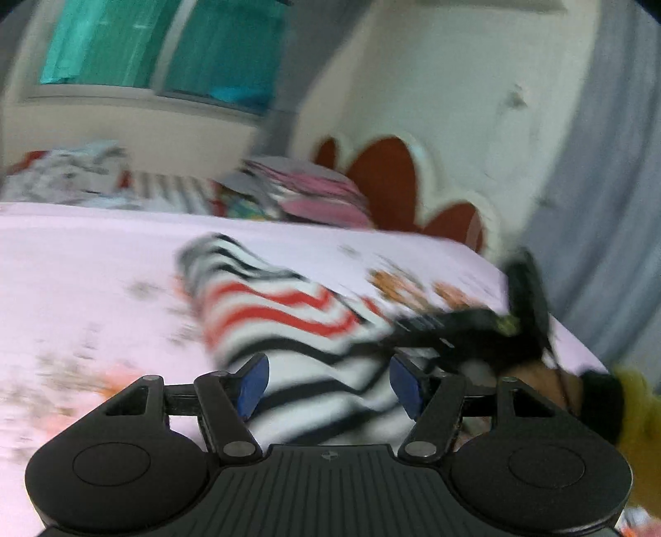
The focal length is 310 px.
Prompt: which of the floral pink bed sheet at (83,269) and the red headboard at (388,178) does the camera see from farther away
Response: red headboard

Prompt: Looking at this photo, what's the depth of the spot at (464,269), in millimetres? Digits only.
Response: 823

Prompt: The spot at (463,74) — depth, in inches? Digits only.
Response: 46.7

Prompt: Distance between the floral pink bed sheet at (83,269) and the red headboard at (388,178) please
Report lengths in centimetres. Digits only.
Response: 146.5

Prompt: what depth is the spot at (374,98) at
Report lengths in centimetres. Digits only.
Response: 167.6

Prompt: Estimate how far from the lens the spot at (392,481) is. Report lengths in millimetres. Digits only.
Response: 51

